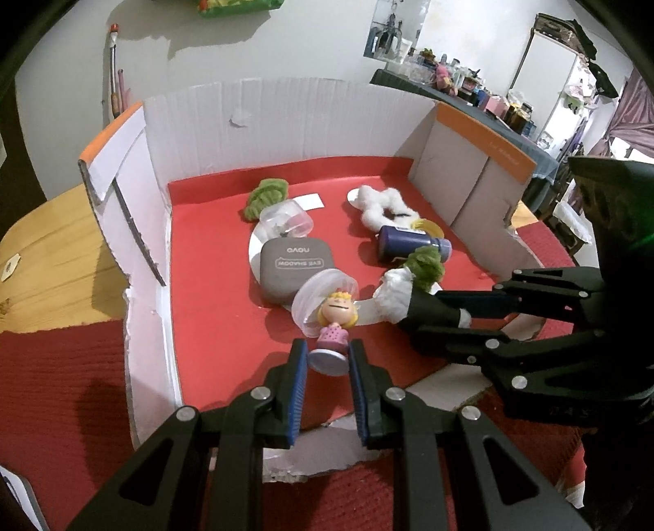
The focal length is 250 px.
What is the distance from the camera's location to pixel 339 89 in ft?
0.552

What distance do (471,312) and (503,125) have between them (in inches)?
49.64

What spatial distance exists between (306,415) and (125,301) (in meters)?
0.108

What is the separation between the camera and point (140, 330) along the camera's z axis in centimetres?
9.7

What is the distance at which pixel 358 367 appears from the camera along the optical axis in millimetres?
95

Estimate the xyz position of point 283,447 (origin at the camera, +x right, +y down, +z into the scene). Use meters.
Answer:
(-0.014, 0.053, 0.067)

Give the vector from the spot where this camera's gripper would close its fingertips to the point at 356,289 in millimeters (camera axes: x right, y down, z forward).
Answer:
(17, -31, 16)

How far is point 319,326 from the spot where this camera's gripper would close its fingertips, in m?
0.013

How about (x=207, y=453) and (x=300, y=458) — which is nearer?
(x=207, y=453)

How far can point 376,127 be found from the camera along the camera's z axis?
20.9 cm

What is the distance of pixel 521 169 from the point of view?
0.143 meters

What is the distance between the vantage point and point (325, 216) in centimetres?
21.4

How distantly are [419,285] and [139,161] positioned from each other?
8.26 inches

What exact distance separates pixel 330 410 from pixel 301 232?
0.411ft

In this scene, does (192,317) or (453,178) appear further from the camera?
(453,178)

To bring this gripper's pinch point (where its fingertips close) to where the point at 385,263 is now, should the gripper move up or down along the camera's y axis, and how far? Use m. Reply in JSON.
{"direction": "up", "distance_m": 0.050}

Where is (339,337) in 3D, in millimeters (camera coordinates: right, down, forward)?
(6, 27, 121)

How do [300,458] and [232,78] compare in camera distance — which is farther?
[232,78]

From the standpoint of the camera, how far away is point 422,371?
0.141 m

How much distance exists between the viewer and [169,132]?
13.7 cm

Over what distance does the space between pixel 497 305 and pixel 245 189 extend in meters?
0.221

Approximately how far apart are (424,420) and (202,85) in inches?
9.03

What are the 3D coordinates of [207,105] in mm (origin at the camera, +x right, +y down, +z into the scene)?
(-90, -134, 137)

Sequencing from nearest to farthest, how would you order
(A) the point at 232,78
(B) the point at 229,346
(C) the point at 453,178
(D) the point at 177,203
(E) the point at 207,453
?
(E) the point at 207,453
(B) the point at 229,346
(D) the point at 177,203
(C) the point at 453,178
(A) the point at 232,78

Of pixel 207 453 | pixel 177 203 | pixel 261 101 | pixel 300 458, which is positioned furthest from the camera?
pixel 177 203

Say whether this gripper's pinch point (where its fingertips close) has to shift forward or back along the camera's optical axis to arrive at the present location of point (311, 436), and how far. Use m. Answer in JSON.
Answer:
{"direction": "back", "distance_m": 0.025}

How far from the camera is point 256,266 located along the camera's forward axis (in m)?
0.171
